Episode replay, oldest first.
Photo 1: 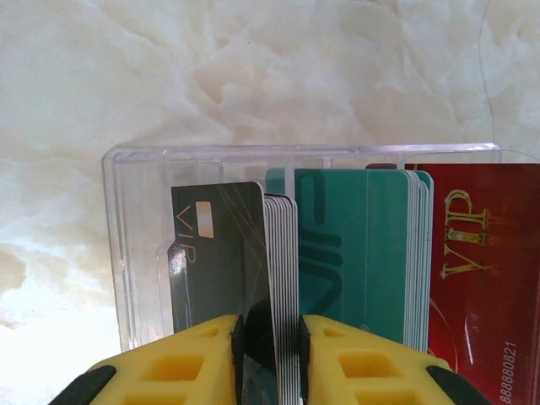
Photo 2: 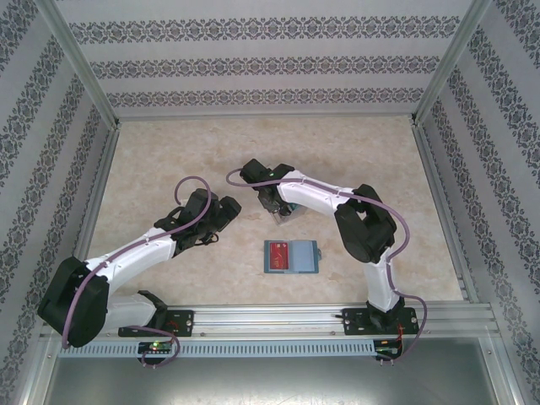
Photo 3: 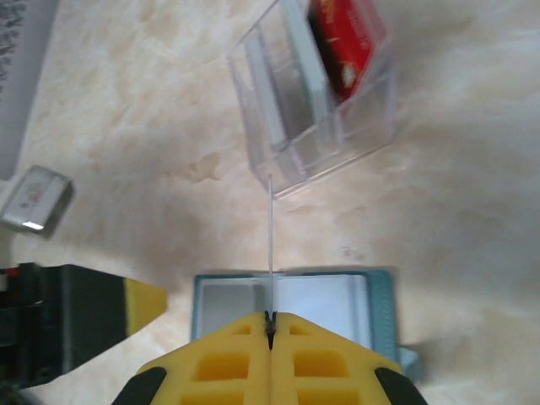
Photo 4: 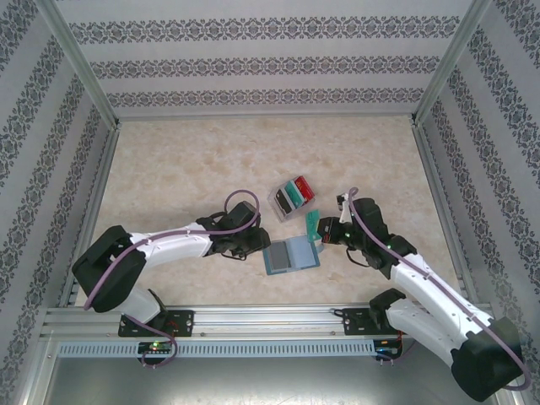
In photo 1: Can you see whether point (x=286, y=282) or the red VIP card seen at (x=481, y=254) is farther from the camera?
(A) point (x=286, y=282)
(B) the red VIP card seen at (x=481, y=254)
(B) the red VIP card seen at (x=481, y=254)
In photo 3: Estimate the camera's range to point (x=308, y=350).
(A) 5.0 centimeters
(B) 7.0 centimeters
(B) 7.0 centimeters
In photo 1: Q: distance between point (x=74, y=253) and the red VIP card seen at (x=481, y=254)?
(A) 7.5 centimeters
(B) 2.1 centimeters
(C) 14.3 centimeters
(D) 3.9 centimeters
(C) 14.3 centimeters
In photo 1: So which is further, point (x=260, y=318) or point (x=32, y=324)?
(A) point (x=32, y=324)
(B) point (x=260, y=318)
(A) point (x=32, y=324)
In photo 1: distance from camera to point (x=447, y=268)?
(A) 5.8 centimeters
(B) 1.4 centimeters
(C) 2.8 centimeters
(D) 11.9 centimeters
(D) 11.9 centimeters
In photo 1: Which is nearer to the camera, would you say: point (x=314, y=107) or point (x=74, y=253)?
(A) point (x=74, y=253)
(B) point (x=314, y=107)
(A) point (x=74, y=253)
